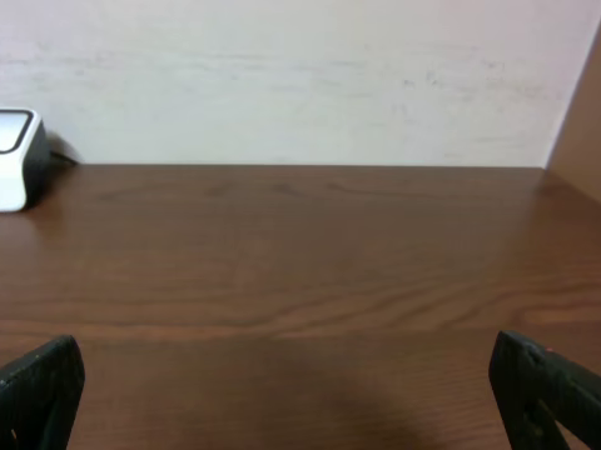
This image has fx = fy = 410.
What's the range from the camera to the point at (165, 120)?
54.3 cm
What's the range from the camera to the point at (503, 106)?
60.9 cm
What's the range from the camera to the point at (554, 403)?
7.6 cm
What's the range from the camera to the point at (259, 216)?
46.7 cm
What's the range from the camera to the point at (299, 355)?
30.0 cm
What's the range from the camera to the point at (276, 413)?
25.8 cm
